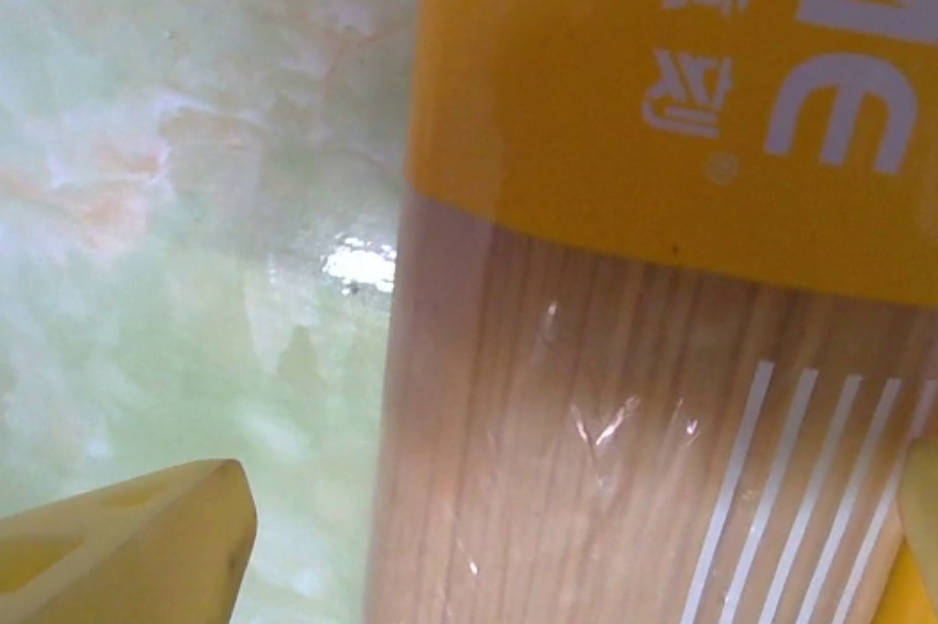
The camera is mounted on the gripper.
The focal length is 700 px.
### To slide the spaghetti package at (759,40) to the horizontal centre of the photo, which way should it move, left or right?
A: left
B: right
A

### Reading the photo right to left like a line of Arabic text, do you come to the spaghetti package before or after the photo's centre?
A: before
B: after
A

